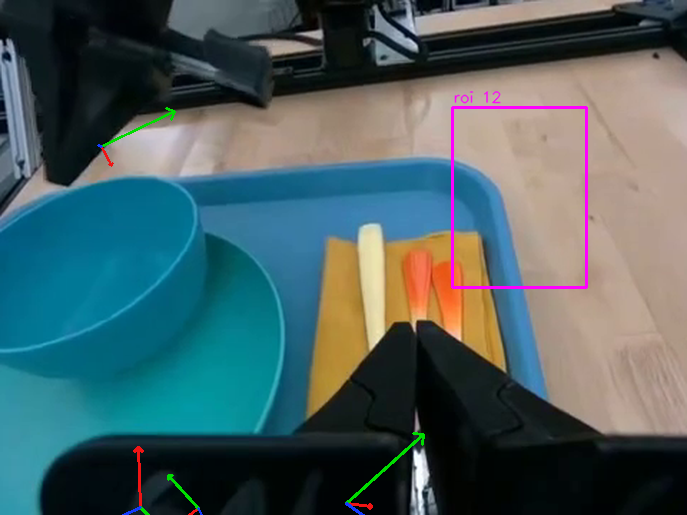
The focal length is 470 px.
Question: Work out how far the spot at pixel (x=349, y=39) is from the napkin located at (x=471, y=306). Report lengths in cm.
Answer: around 36.4 cm

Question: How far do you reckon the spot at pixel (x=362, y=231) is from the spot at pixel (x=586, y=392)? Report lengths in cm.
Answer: around 18.8 cm

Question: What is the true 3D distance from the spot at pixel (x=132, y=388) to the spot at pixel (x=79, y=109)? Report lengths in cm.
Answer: around 17.5 cm

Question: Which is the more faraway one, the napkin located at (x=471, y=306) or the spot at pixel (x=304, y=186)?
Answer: the spot at pixel (x=304, y=186)

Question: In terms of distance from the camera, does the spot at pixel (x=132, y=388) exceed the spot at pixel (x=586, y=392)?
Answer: yes

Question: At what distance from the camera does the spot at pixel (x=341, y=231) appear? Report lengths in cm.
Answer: around 37.8 cm

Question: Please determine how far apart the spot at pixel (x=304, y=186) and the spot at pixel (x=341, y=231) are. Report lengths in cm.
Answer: around 6.0 cm

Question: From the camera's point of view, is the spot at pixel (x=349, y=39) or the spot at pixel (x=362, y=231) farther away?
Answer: the spot at pixel (x=349, y=39)

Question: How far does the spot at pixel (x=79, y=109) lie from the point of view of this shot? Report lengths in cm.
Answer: around 25.2 cm

